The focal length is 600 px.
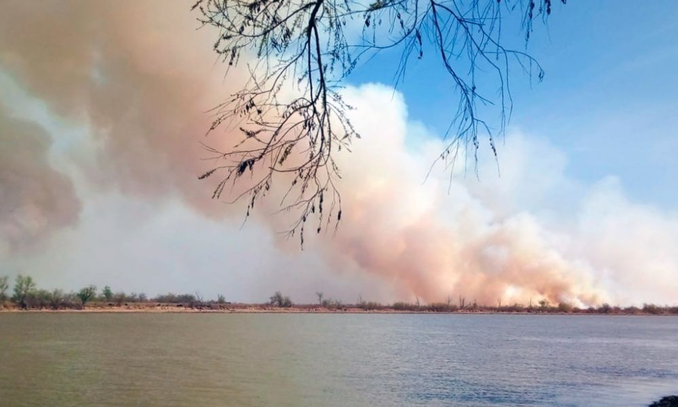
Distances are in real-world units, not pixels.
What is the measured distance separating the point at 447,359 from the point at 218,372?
759 inches

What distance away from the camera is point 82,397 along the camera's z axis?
2305cm

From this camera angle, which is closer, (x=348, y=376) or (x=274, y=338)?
(x=348, y=376)

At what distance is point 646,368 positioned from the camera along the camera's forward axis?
3975cm

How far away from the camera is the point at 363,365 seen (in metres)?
38.1

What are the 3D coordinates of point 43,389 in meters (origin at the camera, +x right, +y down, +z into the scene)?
(-12.07, 7.61, 24.42)

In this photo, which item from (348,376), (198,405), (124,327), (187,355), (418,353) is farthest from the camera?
(124,327)

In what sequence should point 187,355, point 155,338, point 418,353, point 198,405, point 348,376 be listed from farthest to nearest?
point 155,338
point 418,353
point 187,355
point 348,376
point 198,405

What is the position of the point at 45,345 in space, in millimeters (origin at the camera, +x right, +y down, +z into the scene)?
(-21938, 10627, 44688)

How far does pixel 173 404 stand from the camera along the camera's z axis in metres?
21.8

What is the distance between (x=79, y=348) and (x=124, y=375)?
54.0ft

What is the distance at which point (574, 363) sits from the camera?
141 feet

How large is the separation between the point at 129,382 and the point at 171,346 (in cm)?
2107

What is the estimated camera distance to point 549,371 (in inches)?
1451

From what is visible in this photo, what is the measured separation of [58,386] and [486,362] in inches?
1091

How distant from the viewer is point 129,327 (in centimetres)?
7694

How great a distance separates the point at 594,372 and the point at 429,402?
18.0m

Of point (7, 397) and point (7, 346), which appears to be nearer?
point (7, 397)

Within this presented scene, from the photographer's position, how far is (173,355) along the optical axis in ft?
130

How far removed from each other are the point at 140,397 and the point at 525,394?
16700 mm

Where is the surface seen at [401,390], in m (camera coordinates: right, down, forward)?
(2.82, 8.50, 27.17)

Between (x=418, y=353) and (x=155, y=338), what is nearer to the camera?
(x=418, y=353)

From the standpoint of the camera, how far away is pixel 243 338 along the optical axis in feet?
205
